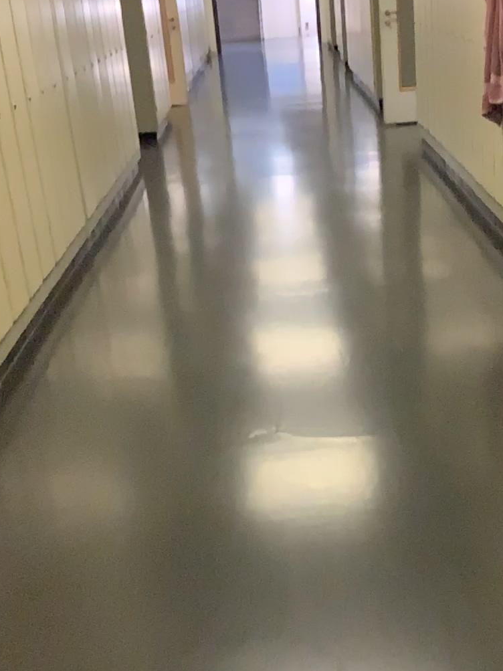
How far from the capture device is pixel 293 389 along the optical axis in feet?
12.9

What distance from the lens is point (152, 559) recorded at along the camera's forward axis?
9.46 ft

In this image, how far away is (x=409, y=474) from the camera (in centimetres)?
319

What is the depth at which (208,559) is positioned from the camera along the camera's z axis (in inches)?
112

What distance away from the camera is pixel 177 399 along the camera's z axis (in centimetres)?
397

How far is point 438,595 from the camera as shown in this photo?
8.44 feet

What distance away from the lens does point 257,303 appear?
499 centimetres
